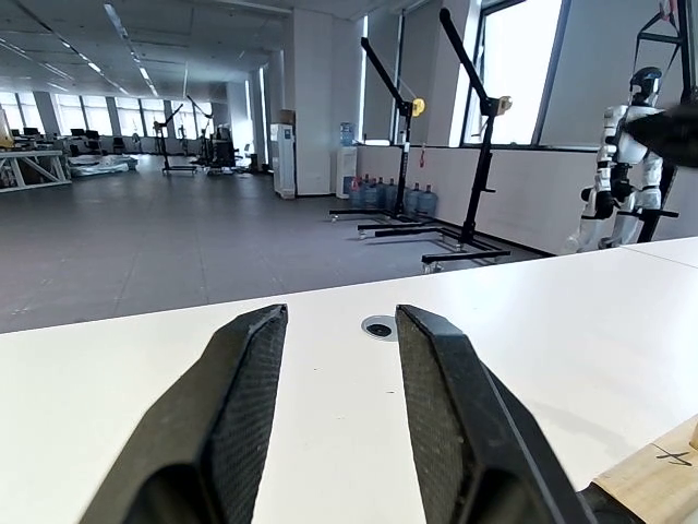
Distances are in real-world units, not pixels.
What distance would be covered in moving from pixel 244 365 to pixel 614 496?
24.5cm

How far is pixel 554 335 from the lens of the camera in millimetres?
390

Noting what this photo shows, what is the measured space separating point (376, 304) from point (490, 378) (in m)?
0.37

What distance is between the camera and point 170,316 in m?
0.38

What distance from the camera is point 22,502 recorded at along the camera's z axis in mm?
187

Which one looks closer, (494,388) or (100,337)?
(494,388)

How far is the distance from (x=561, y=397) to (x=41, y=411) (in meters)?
0.43

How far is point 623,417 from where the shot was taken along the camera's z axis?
0.902ft

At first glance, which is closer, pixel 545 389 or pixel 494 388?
pixel 494 388

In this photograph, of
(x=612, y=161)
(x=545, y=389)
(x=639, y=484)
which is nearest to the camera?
(x=639, y=484)

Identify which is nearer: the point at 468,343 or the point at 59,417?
the point at 468,343

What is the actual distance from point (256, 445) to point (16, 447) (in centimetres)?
26.7

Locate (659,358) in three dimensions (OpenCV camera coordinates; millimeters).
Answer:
(335, 79, 356)

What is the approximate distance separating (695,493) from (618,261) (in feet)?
1.92

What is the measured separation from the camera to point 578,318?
431 mm

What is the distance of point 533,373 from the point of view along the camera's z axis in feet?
1.06

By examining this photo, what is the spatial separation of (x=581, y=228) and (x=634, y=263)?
4.961 ft

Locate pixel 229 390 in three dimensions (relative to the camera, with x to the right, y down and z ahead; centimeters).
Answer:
(-2.2, 2.0, 6.2)

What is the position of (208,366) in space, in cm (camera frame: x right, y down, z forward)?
(-2.8, 1.6, 6.7)

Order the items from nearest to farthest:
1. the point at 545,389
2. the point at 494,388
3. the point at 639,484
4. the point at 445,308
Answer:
the point at 494,388, the point at 639,484, the point at 545,389, the point at 445,308

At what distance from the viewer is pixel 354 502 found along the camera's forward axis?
199 mm

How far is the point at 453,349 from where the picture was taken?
0.07 metres

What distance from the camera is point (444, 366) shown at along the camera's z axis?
66mm
